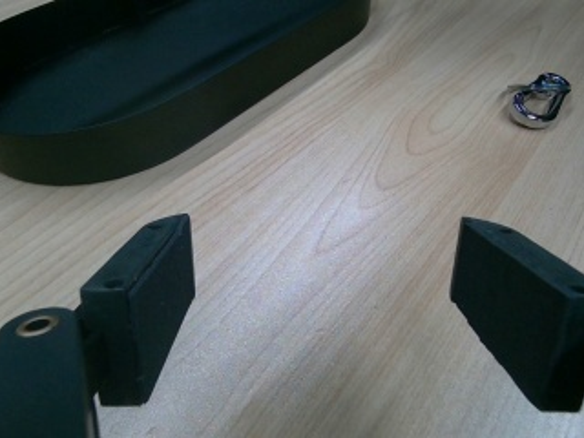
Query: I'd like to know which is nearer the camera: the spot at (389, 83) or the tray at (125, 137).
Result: The tray at (125, 137)
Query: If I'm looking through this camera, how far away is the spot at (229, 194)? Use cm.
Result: 18.4 cm
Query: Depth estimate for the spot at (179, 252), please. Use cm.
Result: 9.3 cm
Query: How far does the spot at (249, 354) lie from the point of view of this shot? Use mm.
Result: 136 mm
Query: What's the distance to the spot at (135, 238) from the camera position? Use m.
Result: 0.088 m
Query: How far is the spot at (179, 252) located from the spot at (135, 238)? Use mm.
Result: 10 mm
